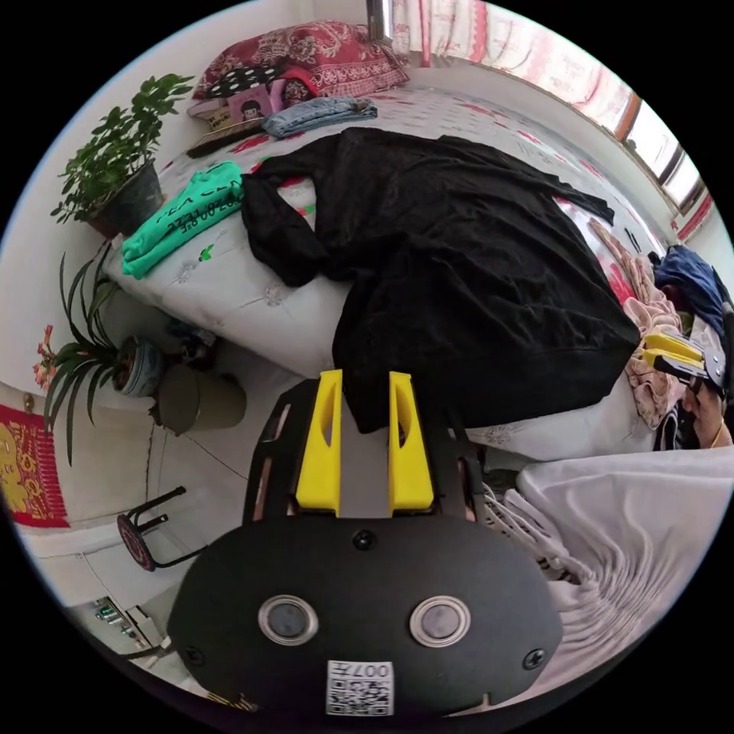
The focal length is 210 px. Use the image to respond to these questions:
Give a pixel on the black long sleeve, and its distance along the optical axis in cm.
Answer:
[459,268], 24.1 cm

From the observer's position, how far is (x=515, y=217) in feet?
0.90

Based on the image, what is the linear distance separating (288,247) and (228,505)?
1.44m

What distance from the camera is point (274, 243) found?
224 millimetres

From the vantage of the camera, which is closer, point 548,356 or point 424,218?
point 548,356

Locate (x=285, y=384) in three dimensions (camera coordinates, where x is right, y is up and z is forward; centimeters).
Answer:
(-45.5, -6.0, 109.9)

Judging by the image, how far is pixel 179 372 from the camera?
681 millimetres

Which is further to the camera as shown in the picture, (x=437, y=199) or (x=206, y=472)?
(x=206, y=472)

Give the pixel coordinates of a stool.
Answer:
(135, 543)

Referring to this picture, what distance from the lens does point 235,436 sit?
106.1 centimetres

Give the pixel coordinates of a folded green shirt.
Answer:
(183, 218)

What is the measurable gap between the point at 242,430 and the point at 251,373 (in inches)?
12.96

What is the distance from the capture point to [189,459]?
1033mm

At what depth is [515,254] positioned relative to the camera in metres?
0.26

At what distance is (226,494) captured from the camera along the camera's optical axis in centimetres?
99.2

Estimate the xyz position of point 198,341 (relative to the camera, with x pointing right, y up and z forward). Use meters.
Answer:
(-0.965, 0.177, 0.968)

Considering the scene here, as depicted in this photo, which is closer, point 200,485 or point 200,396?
point 200,396

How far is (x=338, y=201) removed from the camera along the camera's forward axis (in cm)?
28.0

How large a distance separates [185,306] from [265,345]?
19.2cm

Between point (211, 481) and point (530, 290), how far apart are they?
1.64 meters
